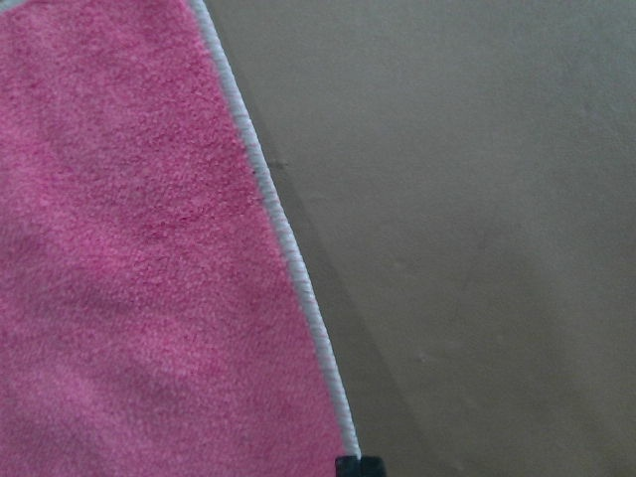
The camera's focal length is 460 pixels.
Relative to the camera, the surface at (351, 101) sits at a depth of 7 in.
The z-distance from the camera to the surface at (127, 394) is 7 in.
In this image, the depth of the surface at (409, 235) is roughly 7 in.
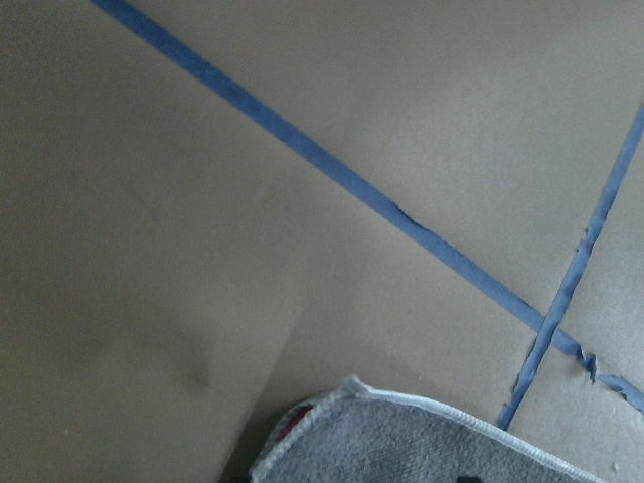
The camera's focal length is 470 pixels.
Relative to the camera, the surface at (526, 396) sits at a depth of 10 in.
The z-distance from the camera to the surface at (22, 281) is 7 in.
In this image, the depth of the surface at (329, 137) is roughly 9 in.
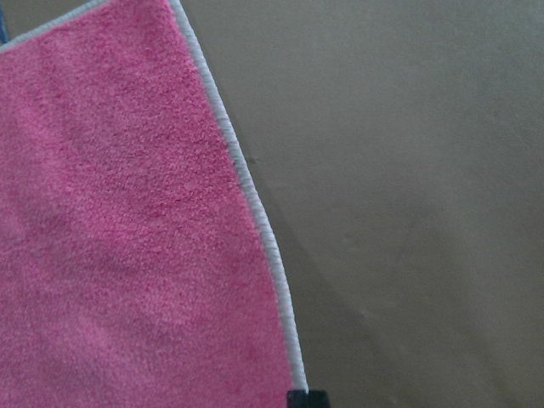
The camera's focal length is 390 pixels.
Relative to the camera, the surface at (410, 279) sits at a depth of 7 in.
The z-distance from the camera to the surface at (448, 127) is 8 in.
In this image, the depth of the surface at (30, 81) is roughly 9 in.
